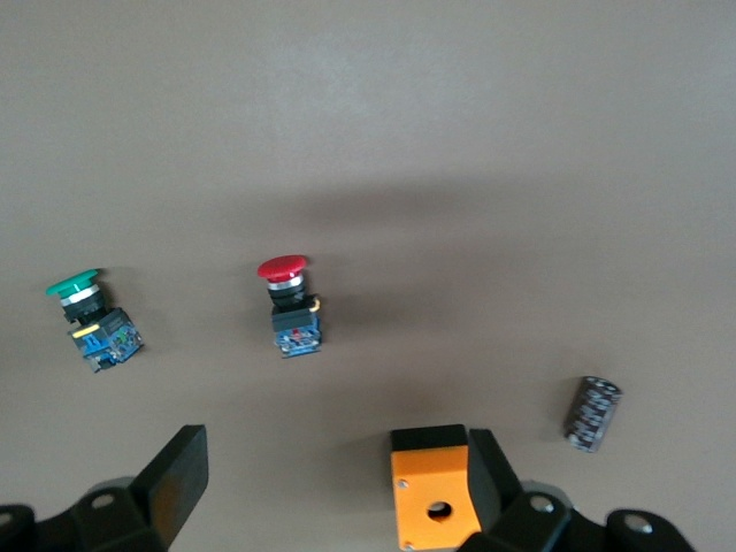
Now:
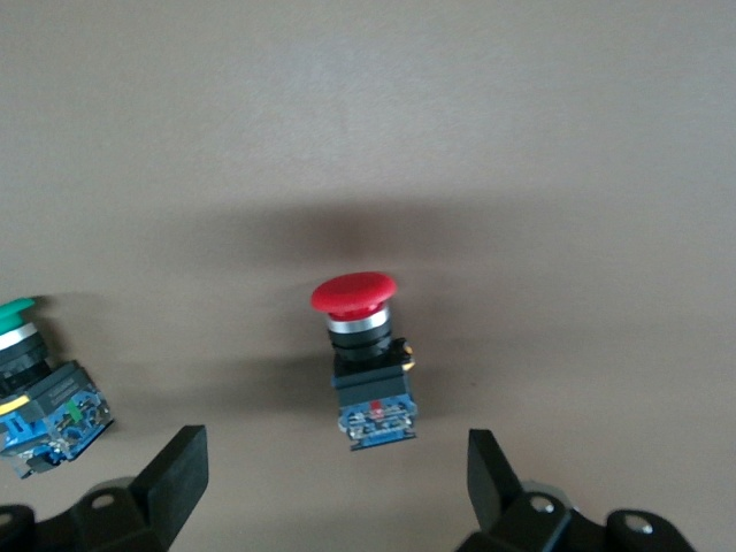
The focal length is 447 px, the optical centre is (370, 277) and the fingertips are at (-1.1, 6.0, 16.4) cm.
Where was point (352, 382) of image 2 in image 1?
[280, 318]
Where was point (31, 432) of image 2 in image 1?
[100, 346]
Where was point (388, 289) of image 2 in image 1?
[300, 264]
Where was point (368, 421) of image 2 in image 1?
[291, 341]
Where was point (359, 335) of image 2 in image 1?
[284, 291]
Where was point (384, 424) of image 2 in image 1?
[301, 343]
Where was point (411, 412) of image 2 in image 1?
[316, 336]
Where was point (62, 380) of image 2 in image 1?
[114, 318]
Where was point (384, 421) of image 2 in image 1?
[301, 341]
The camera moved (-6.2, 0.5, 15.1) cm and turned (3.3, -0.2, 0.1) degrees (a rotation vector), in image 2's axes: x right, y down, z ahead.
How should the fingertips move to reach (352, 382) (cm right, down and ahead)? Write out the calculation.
Match in image 1: (280, 318)
Lens distortion: small
Corrected for the turn = (280, 318) rotated by (-3.3, 0.2, -0.1) degrees = (281, 344)
Disparity in x = 281 - 352 = -71 px
Pixels from centre = 281 - 370 = -89 px
Depth = (focal length × move right - pixels from centre × move ahead) / disparity = (447 × (-6.2) - (-89) × 15.1) / (-71) = (-2771.4 - (-1343.9)) / (-71) = -1427.5 / (-71) = 20.1 cm
Right of the camera = (x - centre x) × depth / focal length = (352 - 370) × 20.1 / 447 = -0.8 cm
Down from the camera = (y - centre y) × depth / focal length = (382 - 277) × 20.1 / 447 = 4.7 cm
Offset = (right, down, depth) - fingertips = (-0.8, 4.7, 20.1) - (-1.1, 6.0, 16.4) = (0.3, -1.3, 3.7) cm
Between the fingers? no
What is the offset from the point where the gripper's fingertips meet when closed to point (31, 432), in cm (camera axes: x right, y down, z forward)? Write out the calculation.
Match in image 1: (100, 346)
Lens distortion: small
Corrected for the turn = (100, 346) rotated by (-3.3, 0.2, -0.1) degrees = (99, 373)
Disparity in x = 99 - 31 = 68 px
Pixels from centre = 99 - 370 = -271 px
Depth = (focal length × move right - pixels from centre × move ahead) / disparity = (447 × (-6.2) - (-271) × 15.1) / 68 = (-2771.4 - (-4092.1)) / 68 = 1320.7 / 68 = 19.4 cm
Right of the camera ≈ -14.9 cm
Down from the camera ≈ 6.8 cm
Offset = (right, down, depth) - fingertips = (-14.9, 6.8, 19.4) - (-1.1, 6.0, 16.4) = (-13.8, 0.8, 3.0) cm
Between the fingers? no
